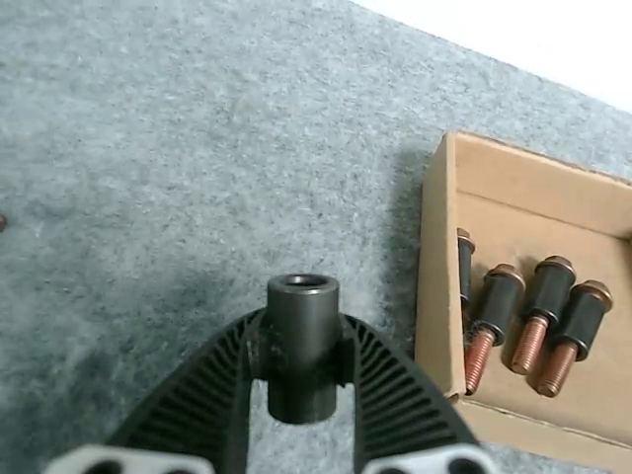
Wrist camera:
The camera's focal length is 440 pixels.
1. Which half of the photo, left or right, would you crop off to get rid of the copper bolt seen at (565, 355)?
Right
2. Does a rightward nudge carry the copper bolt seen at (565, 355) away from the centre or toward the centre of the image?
Away from the centre
